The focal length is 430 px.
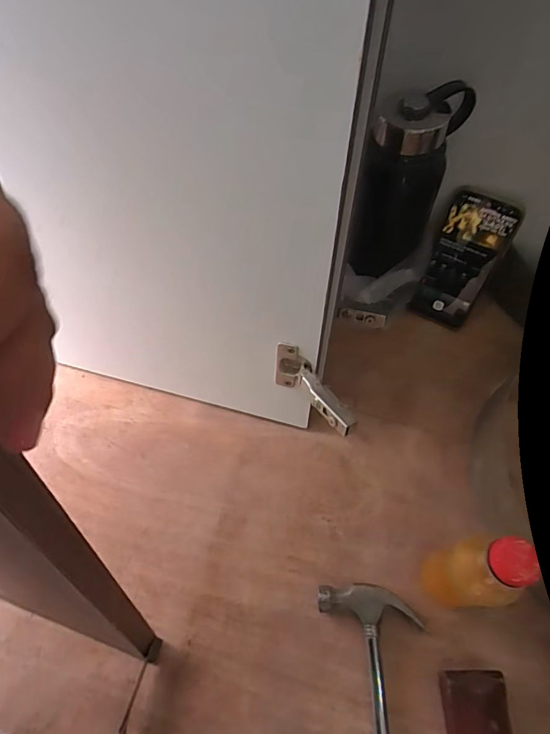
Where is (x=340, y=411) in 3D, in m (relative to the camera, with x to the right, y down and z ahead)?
(0.060, 0.041, 0.395)

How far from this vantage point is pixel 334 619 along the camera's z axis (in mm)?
423

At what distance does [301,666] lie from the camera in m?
0.408

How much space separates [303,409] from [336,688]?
0.885ft

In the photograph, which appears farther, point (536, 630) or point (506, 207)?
point (506, 207)

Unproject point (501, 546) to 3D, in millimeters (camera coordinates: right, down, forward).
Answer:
(152, 120, 292)

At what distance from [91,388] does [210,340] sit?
6.91 inches

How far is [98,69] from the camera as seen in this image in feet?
1.275

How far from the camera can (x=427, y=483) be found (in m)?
0.478

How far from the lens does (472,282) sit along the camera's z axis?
0.530 m

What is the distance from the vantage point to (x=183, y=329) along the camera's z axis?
0.518 meters

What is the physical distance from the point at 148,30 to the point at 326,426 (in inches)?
15.95

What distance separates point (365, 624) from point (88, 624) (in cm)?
27.1

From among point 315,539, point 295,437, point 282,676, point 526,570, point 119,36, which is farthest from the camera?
point 295,437

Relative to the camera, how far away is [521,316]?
573 millimetres

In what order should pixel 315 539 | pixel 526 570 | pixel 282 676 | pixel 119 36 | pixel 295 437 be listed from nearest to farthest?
pixel 526 570, pixel 119 36, pixel 282 676, pixel 315 539, pixel 295 437

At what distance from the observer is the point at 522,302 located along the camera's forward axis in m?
0.571

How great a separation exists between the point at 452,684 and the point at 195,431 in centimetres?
34.8

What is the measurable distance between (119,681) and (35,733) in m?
0.080

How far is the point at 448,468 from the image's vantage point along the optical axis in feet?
1.600

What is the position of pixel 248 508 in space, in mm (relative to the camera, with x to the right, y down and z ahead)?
(-30, 156, 483)

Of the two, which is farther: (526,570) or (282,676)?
(282,676)

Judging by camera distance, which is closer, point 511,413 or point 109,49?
point 109,49
